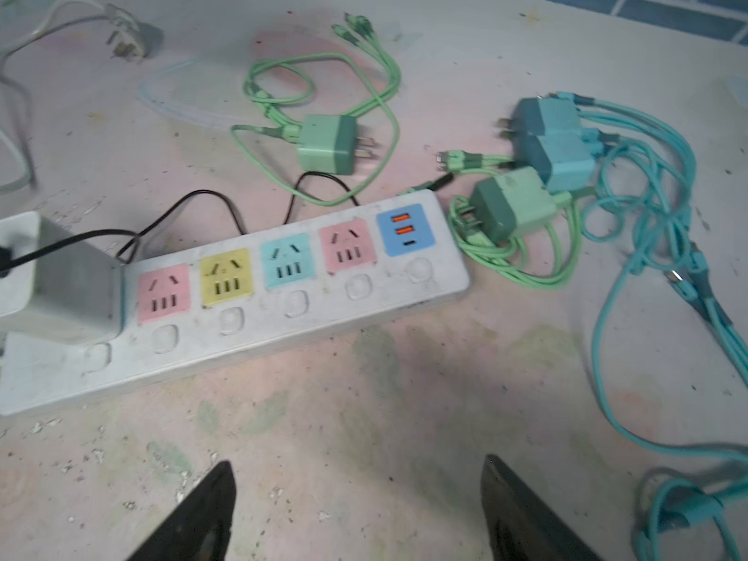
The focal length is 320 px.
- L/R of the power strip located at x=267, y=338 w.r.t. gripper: left
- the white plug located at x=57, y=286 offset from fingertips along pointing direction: 9 cm
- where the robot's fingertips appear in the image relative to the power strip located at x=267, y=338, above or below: below
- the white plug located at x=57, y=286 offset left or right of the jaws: 15 cm to the left
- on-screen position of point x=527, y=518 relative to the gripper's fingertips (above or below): below
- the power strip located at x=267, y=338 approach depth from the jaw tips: 10 cm
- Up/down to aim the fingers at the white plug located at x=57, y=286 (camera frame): up
